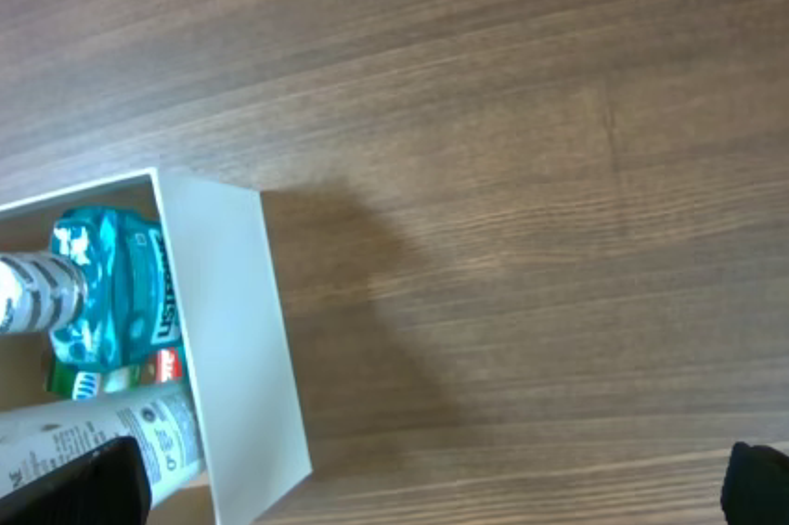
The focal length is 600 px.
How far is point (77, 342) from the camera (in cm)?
26.1
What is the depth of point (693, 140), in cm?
34.6
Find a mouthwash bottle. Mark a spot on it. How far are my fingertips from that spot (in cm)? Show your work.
Where the fingertips would meet: pixel (450, 469), depth: about 9.5 cm
Mouthwash bottle: pixel (88, 294), depth: about 25.5 cm
Ahead = object depth - fingertip depth = 25.5 - 9.5 = 16.0 cm
Right of the fingertips: about -15.5 cm
Down from the fingertips: about -1.5 cm
Total distance = sqrt(ahead^2 + right^2 + down^2) = sqrt(16.0^2 + (-15.5)^2 + (-1.5)^2) = 22.3 cm
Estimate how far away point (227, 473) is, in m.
0.293
